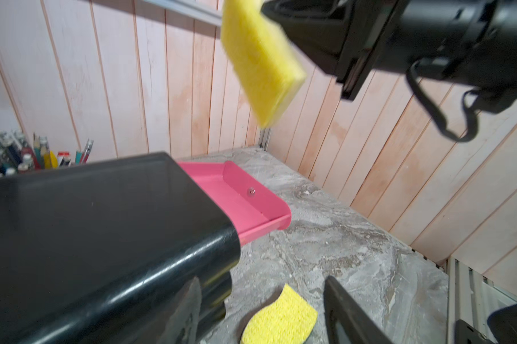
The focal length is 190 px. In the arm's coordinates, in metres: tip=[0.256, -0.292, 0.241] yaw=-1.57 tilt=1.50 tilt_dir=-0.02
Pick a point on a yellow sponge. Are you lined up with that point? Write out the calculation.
Yellow sponge: at (258, 60)
Spot straight below the gripper: below the picture
Gap right in the picture ≈ -0.021 m
Gap up in the picture ≈ 0.138 m
Picture right, in the arm's axes = (cos(yaw), sin(yaw)) = (cos(-1.57), sin(-1.57)) = (0.001, -1.000)
Picture up, in the arm's axes = (-sin(yaw), cos(yaw)) = (1.000, 0.001)
Move = gap right * picture right + gap up * picture up = -0.021 * (0.001, -1.000) + 0.138 * (1.000, 0.001) = (0.138, 0.021) m
Target = tip + move = (0.256, -0.292) + (0.138, 0.021) = (0.394, -0.271) m
Length of the move = sqrt(0.138^2 + 0.021^2) = 0.140 m
Lined up (within 0.02 m)? 0.140 >= 0.02, so no
